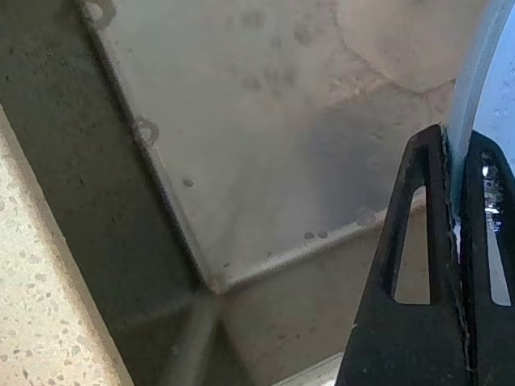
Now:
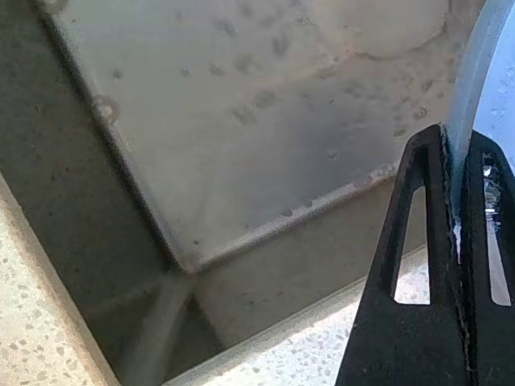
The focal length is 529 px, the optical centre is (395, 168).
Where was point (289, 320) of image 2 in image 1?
[325, 364]
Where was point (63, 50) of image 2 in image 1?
[106, 65]
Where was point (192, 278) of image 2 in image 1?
[220, 300]
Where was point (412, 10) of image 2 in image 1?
[453, 37]
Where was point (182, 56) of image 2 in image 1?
[221, 75]
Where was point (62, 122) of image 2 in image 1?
[103, 141]
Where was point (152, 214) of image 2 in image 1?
[184, 233]
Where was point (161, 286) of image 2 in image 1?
[190, 309]
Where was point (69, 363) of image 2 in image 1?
out of view
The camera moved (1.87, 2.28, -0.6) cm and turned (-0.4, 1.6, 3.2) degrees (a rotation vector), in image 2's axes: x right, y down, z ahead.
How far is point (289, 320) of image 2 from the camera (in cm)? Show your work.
In image 1: (325, 364)
Lens distortion: small
Corrected for the turn = (325, 364) rotated by (0.4, -1.6, -3.2) degrees = (321, 365)
Parallax in y = 365 - 320 = 45 px
Pixels from centre = 365 - 168 = 197 px
Depth = (focal length * move down - pixels from centre * move ahead) / parallax = (529 * 2.28 - 197 * (-0.6)) / 45 = (1206.12 - (-118.2)) / 45 = 1324.32 / 45 = 29.4 cm
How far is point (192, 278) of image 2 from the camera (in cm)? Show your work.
In image 1: (220, 300)
Lens distortion: small
Corrected for the turn = (220, 300) rotated by (0.4, -1.6, -3.2) degrees = (211, 307)
Parallax in y = 307 - 278 = 29 px
Pixels from centre = 307 - 168 = 139 px
Depth = (focal length * move down - pixels from centre * move ahead) / parallax = (529 * 2.28 - 139 * (-0.6)) / 29 = (1206.12 - (-83.4)) / 29 = 1289.52 / 29 = 44.5 cm
